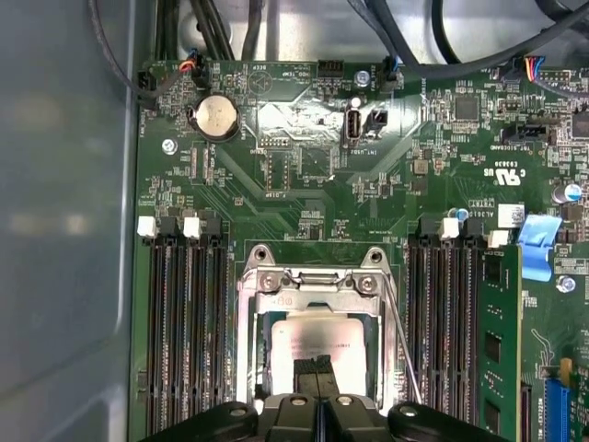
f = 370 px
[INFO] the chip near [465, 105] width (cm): 1.1
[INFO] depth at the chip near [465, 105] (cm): 17.9
